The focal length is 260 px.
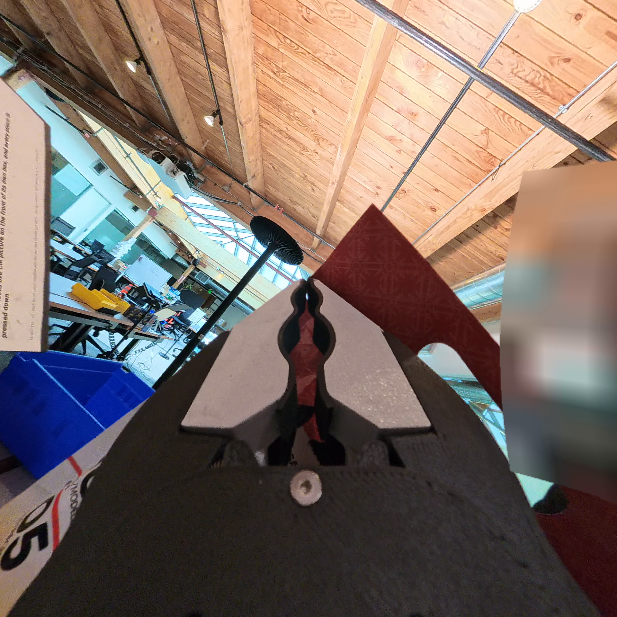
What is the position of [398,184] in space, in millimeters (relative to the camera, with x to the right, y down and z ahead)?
(904, -1238, 2588)

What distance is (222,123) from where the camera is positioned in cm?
352.4

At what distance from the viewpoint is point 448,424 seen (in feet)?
0.211

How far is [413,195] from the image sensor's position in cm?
269.9

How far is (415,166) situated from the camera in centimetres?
241.5

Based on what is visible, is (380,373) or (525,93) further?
(525,93)

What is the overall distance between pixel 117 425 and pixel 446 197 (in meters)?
2.990

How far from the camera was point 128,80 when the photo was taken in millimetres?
3949

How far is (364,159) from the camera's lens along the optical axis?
2.684 m

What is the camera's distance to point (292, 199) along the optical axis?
411.9cm

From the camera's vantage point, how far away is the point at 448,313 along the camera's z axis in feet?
0.354

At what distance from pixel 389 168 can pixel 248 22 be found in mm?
1711

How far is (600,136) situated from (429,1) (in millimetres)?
1291

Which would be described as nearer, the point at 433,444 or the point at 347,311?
the point at 433,444

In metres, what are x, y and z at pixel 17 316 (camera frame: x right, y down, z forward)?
(-0.281, 0.007, 0.250)

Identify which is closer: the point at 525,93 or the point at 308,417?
the point at 308,417

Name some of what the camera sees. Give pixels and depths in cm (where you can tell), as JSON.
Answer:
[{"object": "timber plank ceiling", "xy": [367, 117]}, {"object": "cardboard panel", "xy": [23, 217], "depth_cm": 27.1}, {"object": "blue plastic bin", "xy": [57, 400], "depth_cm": 35.8}, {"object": "dark red patterned sheet", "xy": [394, 300], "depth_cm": 11.8}]

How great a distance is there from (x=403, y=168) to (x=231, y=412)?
116.46 inches
